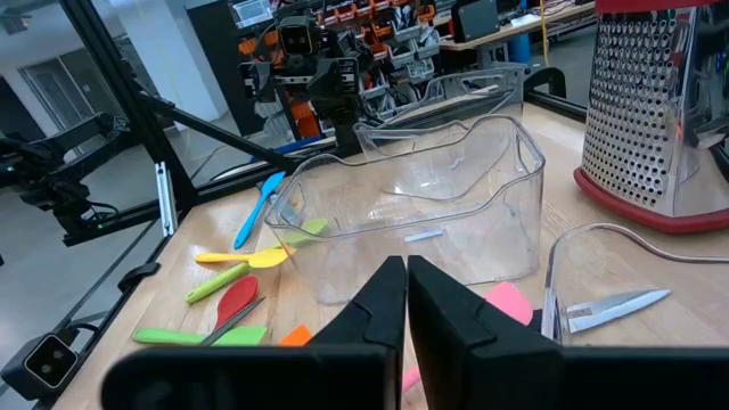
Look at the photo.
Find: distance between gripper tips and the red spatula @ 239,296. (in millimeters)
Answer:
353 millimetres.
